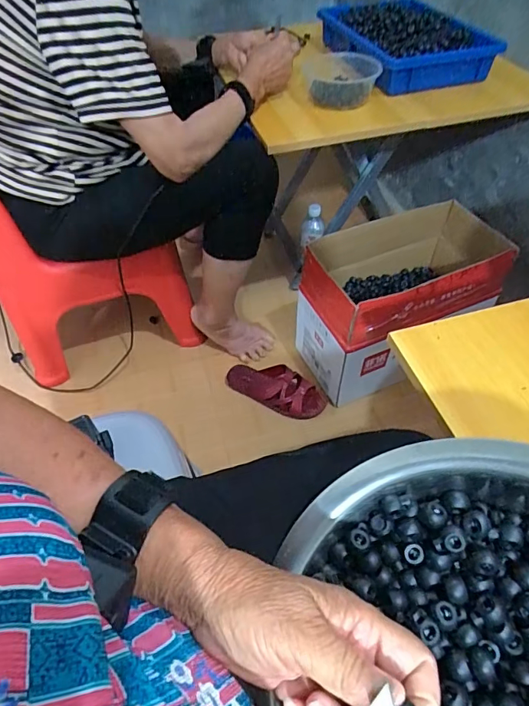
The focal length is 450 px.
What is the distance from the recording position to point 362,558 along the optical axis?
327 mm

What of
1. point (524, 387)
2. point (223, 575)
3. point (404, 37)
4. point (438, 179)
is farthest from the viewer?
point (438, 179)

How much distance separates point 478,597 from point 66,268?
0.852m

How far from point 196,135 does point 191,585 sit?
2.238ft

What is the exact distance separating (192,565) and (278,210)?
1.370 metres

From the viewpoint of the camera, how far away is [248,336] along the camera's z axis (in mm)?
1084

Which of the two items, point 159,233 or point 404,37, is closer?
point 159,233

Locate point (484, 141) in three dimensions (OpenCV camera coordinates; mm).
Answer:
(554, -531, 1121)

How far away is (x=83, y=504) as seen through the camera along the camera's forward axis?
0.261 metres

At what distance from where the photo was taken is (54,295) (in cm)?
91.2

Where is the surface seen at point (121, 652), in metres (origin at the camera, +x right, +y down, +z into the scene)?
(-0.063, 0.133, 0.198)

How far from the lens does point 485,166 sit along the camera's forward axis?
3.708ft

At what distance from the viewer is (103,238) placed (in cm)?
84.3

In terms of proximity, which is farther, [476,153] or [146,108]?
[476,153]

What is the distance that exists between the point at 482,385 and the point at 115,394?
2.710 ft

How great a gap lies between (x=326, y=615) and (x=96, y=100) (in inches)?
27.64

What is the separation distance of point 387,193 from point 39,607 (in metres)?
1.570

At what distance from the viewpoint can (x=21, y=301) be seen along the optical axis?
0.900 m

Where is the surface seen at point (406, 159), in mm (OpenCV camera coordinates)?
(434, -591, 1360)

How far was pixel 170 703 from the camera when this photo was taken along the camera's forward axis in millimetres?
200

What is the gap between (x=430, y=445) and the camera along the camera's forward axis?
0.313 meters

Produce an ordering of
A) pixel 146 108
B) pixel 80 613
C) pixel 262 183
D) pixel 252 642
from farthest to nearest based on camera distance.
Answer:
pixel 262 183 → pixel 146 108 → pixel 252 642 → pixel 80 613

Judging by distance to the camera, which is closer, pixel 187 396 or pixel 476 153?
pixel 187 396
